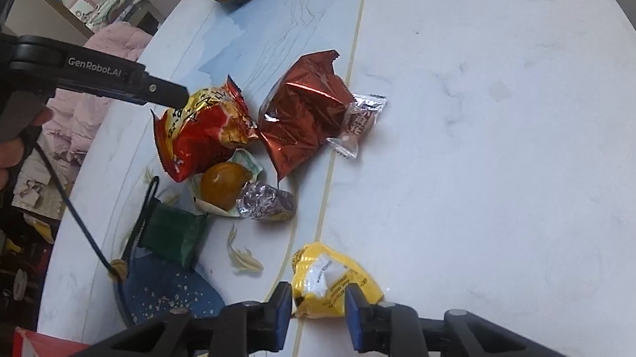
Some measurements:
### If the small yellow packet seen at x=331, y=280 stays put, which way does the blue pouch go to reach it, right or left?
right

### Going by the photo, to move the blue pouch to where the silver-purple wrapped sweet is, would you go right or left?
right

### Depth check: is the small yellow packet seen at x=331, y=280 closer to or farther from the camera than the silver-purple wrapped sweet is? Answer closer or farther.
closer

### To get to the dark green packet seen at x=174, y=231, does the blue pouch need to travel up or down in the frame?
up

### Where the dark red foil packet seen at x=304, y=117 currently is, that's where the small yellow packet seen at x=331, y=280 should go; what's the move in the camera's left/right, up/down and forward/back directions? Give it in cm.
left by 1.7 centimeters, up by 9.9 centimeters and forward by 9.7 centimeters

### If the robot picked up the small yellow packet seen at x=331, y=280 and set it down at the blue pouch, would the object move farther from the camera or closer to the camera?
farther

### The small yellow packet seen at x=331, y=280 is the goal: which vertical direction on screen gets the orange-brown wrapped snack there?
down

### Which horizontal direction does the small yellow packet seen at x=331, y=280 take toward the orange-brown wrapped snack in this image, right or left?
left

